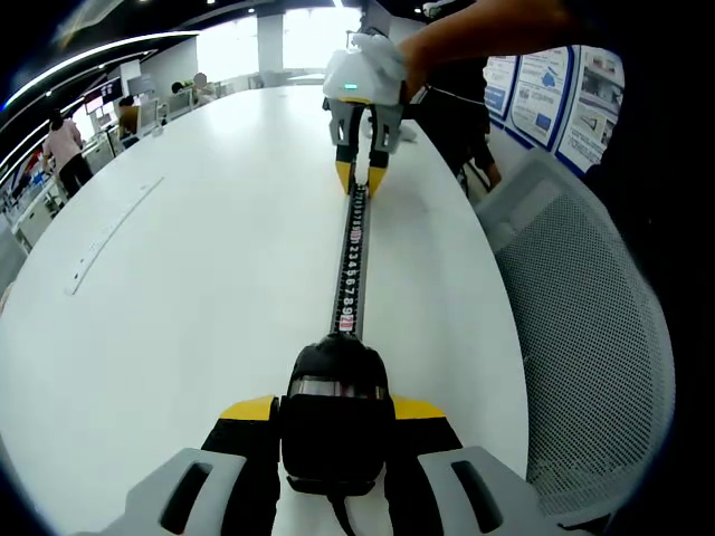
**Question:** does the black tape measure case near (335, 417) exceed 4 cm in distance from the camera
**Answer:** yes

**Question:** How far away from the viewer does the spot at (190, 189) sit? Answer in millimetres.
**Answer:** 313 mm

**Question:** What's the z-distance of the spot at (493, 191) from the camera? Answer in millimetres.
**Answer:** 297 mm

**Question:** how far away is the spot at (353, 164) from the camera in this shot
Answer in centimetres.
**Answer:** 27.6 cm

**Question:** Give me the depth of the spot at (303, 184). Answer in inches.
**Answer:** 12.5 in

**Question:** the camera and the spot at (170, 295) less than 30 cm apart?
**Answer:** yes

